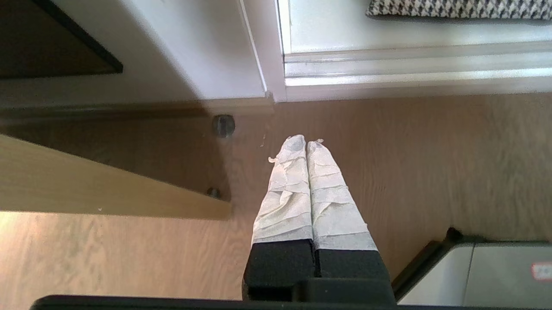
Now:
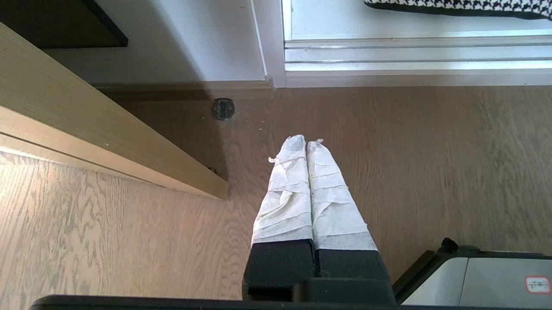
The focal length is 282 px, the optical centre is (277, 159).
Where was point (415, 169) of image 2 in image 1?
[422, 183]
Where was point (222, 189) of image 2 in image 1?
[225, 209]
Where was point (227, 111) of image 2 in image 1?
[228, 128]
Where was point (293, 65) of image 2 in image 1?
[294, 80]
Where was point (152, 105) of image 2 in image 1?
[152, 123]
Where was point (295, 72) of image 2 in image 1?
[296, 87]
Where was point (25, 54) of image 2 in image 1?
[3, 152]
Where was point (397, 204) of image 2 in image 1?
[404, 220]
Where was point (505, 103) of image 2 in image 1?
[514, 112]
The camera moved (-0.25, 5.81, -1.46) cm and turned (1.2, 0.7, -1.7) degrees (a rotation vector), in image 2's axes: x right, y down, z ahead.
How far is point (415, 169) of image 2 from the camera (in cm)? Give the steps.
Match in image 1: (422, 183)
Lens distortion: small
Corrected for the turn = (422, 183) rotated by (-1.2, -0.7, 1.7) degrees = (417, 193)
Shift in y = 193 - 169 = 24 px
Pixels from centre = 193 - 159 = 34 px
Depth = (focal length * move down - pixels from centre * move ahead) / shift = (282 * 5.81 - 34 * (-1.46)) / 24 = (1638.42 - (-49.64)) / 24 = 1688.06 / 24 = 70.3 cm
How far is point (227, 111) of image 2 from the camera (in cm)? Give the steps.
Match in image 1: (228, 128)
Lens distortion: small
Corrected for the turn = (228, 128) rotated by (-1.2, -0.7, 1.7) degrees = (225, 132)
Shift in y = 132 - 111 = 21 px
Pixels from centre = 132 - 159 = -27 px
Depth = (focal length * move down - pixels from centre * move ahead) / shift = (282 * 5.81 - (-27) * (-1.46)) / 21 = (1638.42 - 39.42) / 21 = 1599 / 21 = 76.1 cm
